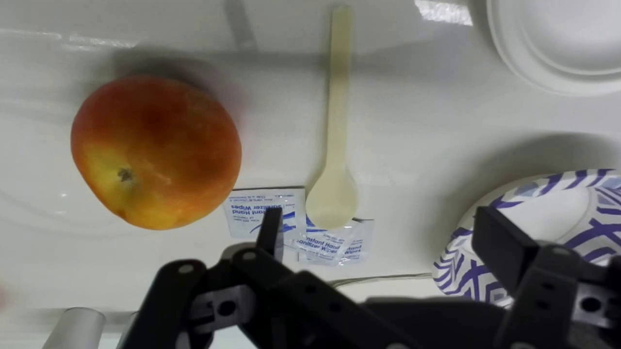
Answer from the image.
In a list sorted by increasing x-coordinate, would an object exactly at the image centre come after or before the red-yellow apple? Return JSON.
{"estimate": "after"}

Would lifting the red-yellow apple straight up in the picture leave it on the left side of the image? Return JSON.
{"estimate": "yes"}

